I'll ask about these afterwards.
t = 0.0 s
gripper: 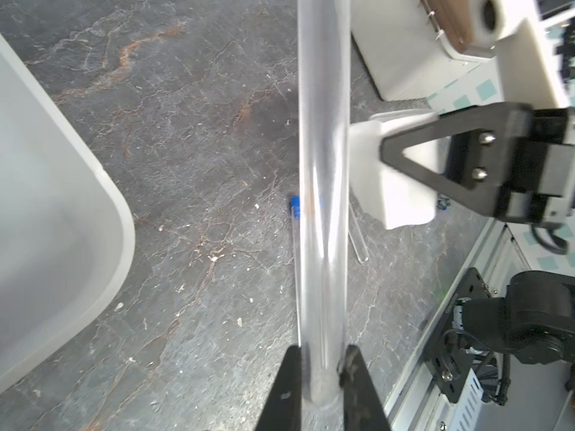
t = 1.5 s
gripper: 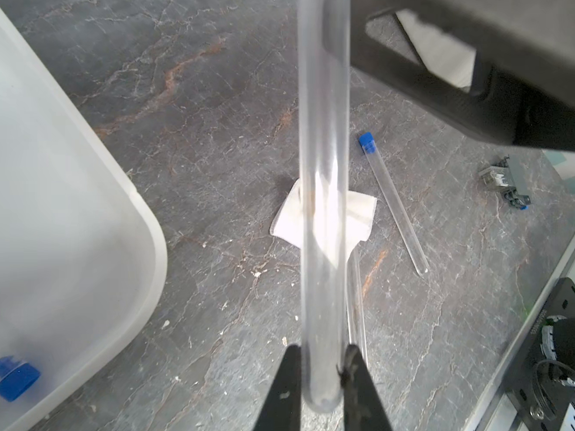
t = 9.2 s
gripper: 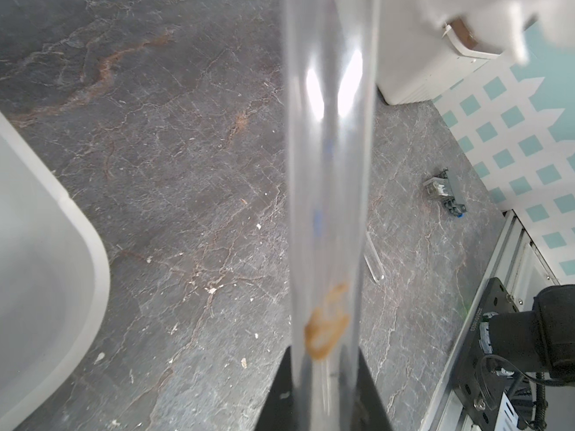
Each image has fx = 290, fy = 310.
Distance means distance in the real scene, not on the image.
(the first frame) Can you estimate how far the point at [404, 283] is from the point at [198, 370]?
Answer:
25.9 centimeters
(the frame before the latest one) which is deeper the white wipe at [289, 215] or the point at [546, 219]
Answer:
the point at [546, 219]
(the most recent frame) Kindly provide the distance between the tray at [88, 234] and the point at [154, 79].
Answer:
16.8 centimeters
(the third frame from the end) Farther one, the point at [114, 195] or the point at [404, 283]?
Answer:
the point at [404, 283]
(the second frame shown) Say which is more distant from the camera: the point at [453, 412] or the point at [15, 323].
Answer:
the point at [453, 412]
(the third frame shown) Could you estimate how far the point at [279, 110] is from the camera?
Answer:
32.5 centimeters
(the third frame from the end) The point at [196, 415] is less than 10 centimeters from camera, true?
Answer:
no
